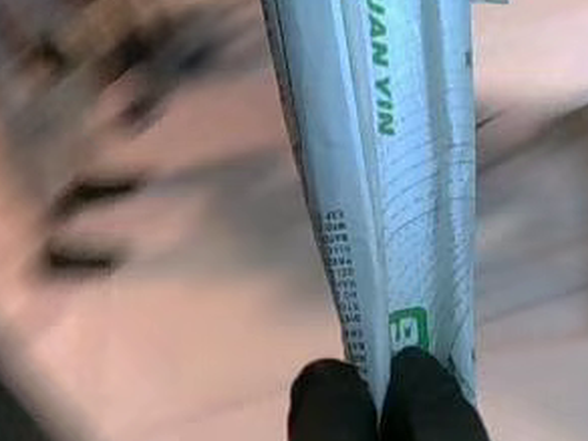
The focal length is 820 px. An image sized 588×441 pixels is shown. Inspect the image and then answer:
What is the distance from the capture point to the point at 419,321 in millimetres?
111

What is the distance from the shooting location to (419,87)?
110 mm

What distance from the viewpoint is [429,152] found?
113 millimetres

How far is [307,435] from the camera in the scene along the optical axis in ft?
0.264

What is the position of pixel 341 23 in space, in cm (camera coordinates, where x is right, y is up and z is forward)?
(0.5, 2.2, 9.6)

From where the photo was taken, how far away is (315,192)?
102 millimetres

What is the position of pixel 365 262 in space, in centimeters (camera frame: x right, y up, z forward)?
(0.9, -0.5, 10.1)

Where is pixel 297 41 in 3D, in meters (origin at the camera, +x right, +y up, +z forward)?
(0.000, 0.020, 0.096)

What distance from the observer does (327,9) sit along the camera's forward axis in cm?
9.4

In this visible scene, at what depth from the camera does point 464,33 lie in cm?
12.0

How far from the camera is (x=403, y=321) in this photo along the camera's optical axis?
0.355 ft

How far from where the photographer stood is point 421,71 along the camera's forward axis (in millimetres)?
110
